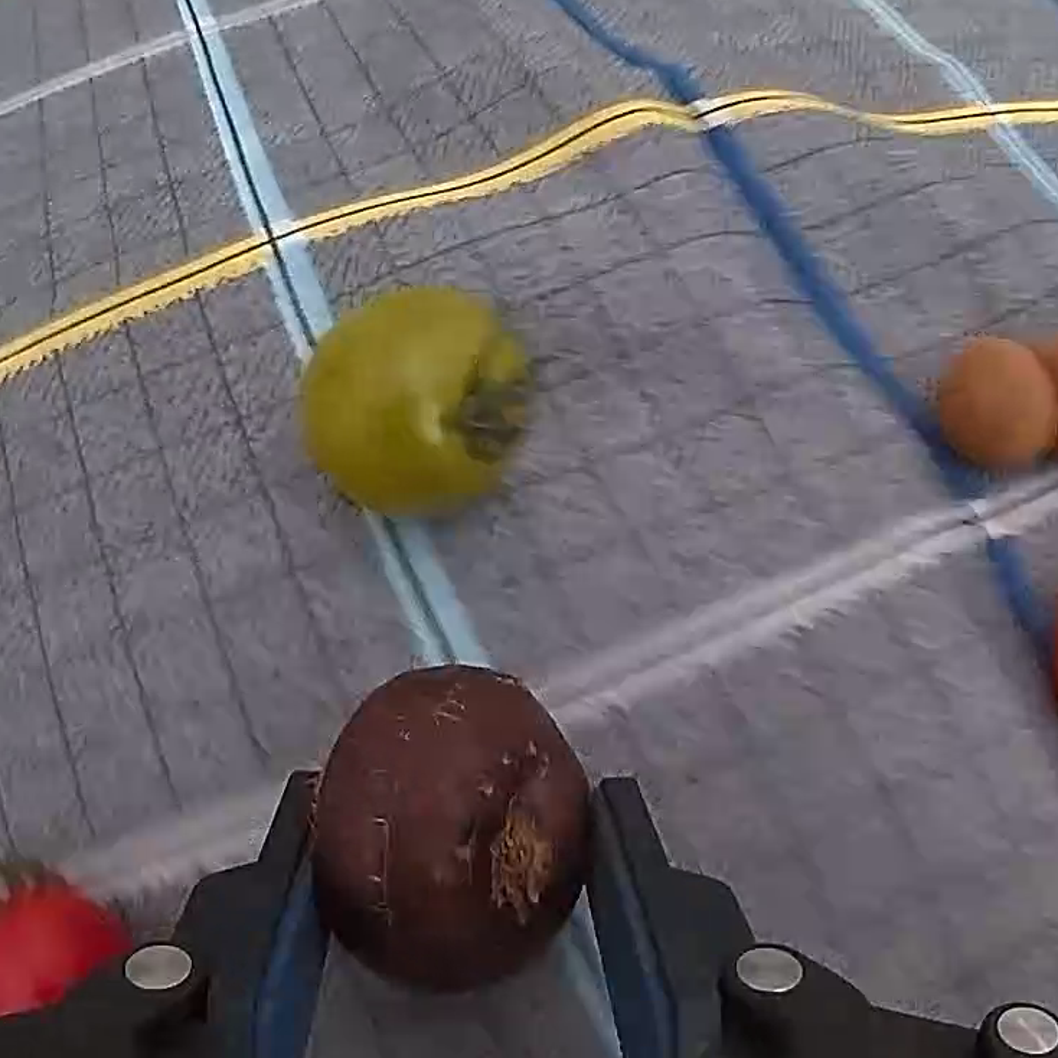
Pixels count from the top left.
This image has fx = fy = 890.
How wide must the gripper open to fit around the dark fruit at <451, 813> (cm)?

3.3 cm

